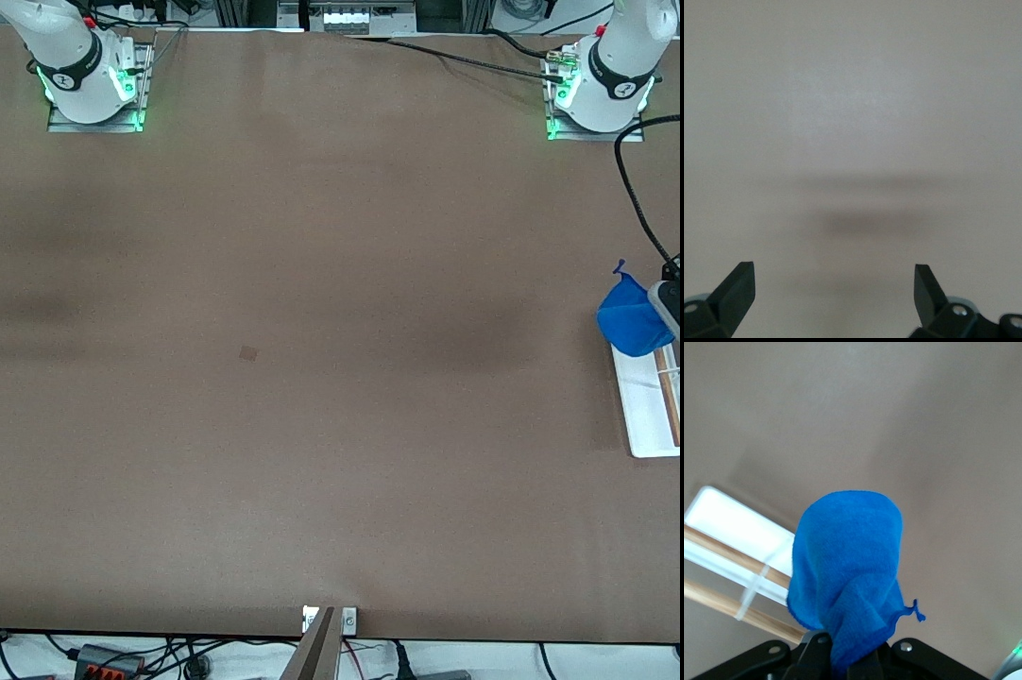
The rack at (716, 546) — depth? 30.4 cm.
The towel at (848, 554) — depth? 13.4 cm.
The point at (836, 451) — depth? 40.9 cm.
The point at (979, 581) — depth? 49.3 cm.
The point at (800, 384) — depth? 38.5 cm.
